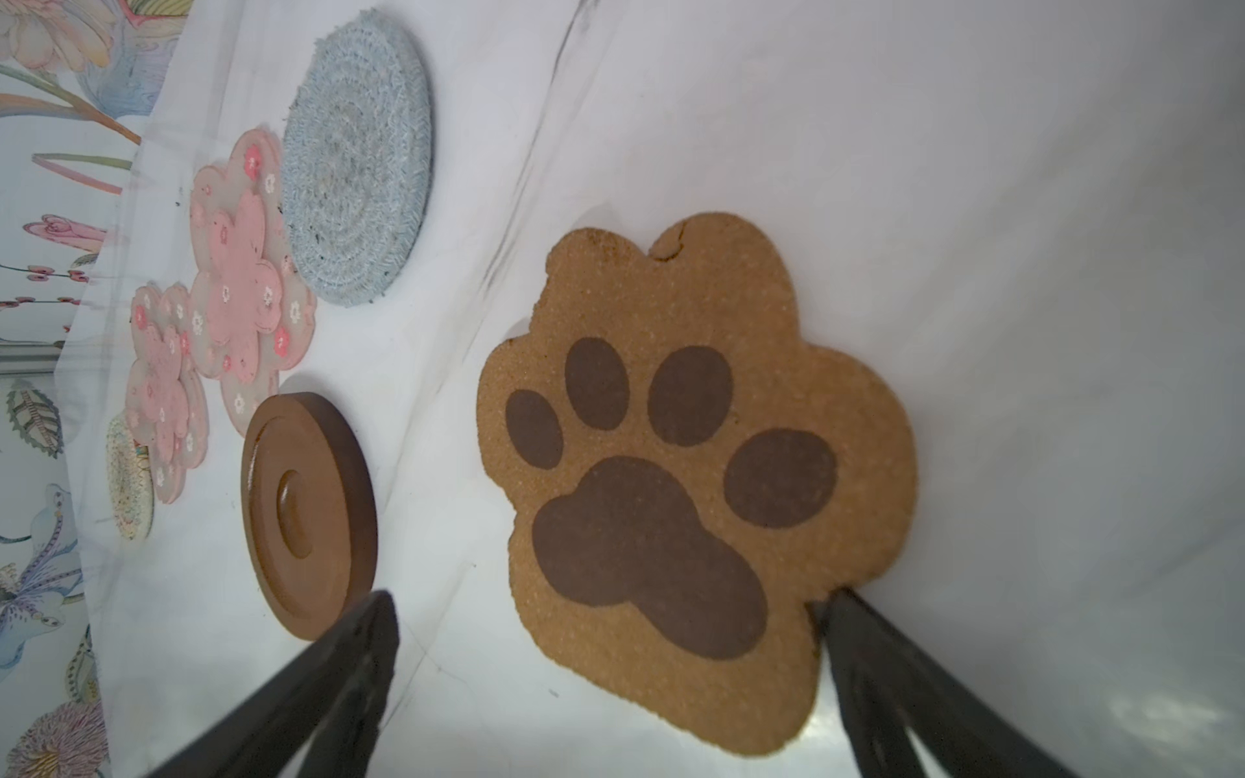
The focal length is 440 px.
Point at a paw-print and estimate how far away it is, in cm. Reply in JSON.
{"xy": [694, 485], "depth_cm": 10.5}
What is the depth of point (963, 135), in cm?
8.1
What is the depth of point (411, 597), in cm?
17.7
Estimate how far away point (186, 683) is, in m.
0.334
